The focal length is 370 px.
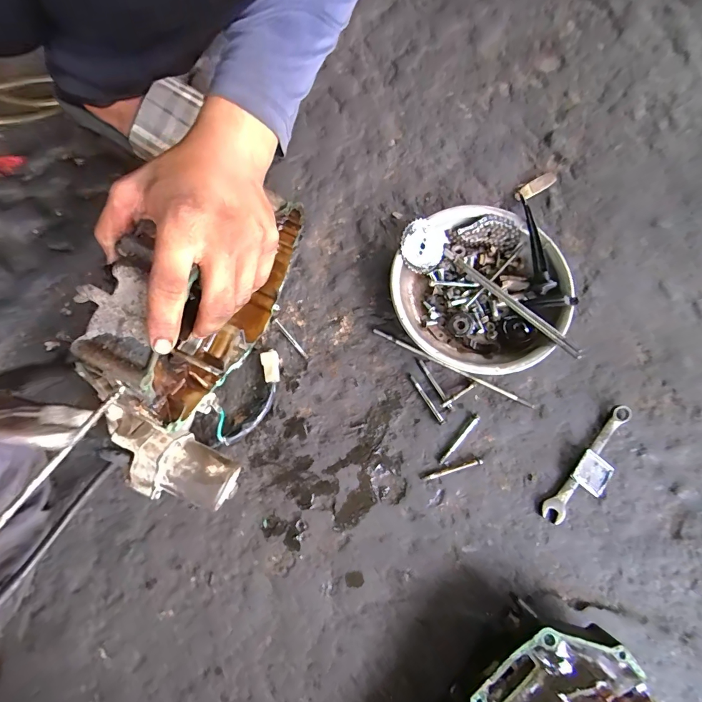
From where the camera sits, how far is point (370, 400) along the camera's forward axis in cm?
43.6

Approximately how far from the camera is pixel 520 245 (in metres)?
0.466

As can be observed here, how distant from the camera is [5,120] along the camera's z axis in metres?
0.690

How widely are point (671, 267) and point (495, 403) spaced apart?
11.32 inches

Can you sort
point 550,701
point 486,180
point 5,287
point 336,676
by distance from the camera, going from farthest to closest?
1. point 486,180
2. point 5,287
3. point 336,676
4. point 550,701

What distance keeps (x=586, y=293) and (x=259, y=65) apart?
445mm

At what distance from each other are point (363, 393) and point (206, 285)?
24.5 cm

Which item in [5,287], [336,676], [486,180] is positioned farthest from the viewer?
[486,180]

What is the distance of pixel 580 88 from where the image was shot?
1.856 feet

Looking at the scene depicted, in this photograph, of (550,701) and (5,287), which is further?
(5,287)

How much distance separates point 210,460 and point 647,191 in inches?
26.46

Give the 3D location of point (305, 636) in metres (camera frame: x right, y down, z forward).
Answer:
(-0.045, 0.282, 0.369)

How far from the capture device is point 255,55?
25.9cm

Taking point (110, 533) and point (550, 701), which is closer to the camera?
point (550, 701)

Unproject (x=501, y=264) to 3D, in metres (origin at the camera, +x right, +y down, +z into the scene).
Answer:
(0.189, -0.109, 0.472)

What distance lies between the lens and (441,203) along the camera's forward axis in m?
0.518

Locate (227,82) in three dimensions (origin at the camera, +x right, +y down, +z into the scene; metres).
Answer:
(-0.085, -0.184, 0.257)

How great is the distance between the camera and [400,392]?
44.0 cm

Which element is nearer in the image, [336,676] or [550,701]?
[550,701]

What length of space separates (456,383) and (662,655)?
331 millimetres

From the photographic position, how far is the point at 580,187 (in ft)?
1.710

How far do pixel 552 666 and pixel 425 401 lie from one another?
254 millimetres

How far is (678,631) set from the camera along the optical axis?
1.250 ft
